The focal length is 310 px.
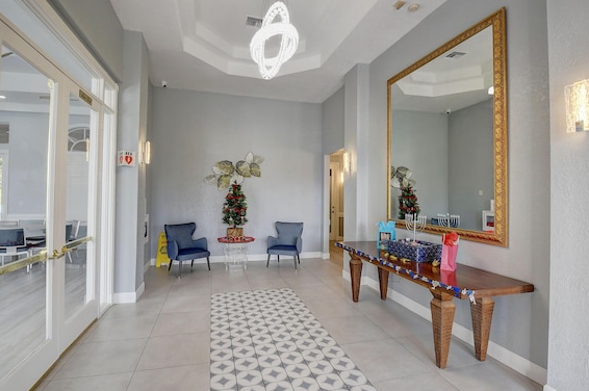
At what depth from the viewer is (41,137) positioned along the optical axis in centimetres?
240

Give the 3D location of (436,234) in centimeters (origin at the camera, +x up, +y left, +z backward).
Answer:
(-45, -162, -351)

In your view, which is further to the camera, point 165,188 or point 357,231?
point 165,188

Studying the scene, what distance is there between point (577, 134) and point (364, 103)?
327cm

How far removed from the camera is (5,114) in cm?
191

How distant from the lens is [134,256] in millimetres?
4034

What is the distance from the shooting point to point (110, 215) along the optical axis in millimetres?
3793

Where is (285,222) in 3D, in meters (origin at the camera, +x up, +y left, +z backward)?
(-0.59, 0.19, -6.83)

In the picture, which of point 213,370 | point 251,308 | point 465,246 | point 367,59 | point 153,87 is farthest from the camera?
point 153,87

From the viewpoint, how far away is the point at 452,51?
10.7ft

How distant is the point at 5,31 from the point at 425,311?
4.39 meters

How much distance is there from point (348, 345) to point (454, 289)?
3.71ft

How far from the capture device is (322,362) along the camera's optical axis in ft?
8.46

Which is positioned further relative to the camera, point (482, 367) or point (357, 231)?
point (357, 231)

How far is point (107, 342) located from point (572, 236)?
384 cm

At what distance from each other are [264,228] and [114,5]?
14.9 feet

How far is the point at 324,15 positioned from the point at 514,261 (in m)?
3.86

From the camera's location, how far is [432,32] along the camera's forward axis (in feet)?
11.8

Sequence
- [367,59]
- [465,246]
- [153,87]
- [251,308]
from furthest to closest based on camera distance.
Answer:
[153,87] → [367,59] → [251,308] → [465,246]

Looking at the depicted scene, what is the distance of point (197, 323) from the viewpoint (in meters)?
3.37

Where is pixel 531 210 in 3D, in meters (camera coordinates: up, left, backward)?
(-0.12, -1.88, -2.44)

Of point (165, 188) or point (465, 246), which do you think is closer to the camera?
point (465, 246)

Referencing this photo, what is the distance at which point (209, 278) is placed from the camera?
5.25 m
